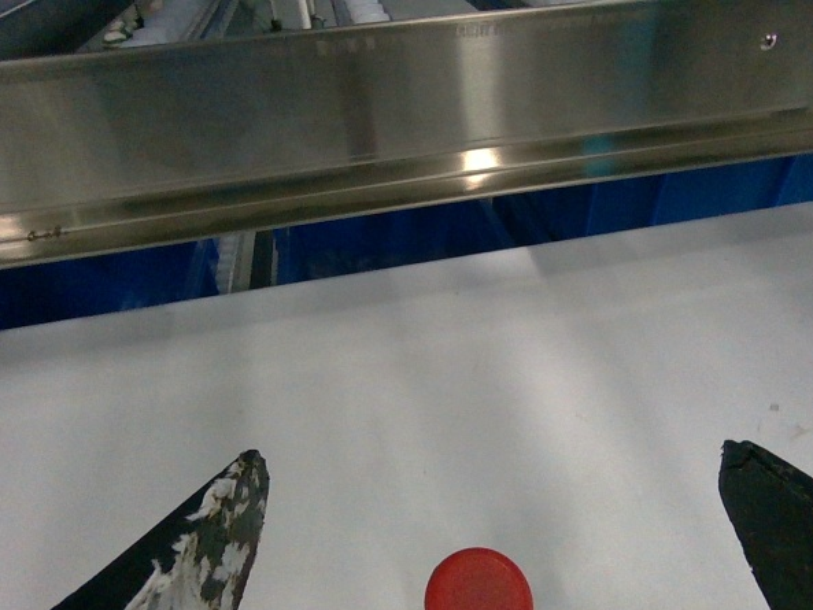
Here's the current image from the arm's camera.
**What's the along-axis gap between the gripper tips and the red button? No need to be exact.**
0.04 meters

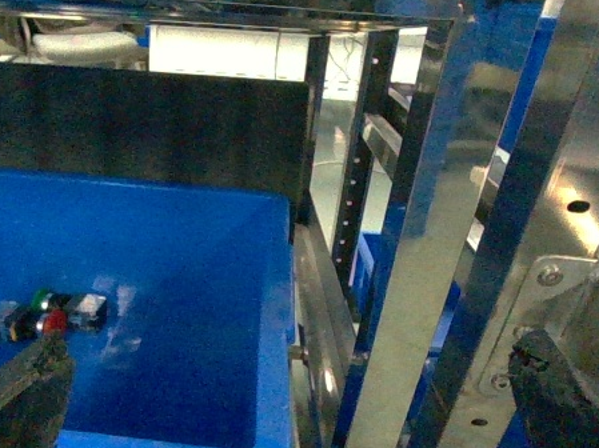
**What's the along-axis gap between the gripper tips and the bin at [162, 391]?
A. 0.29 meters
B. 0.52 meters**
A

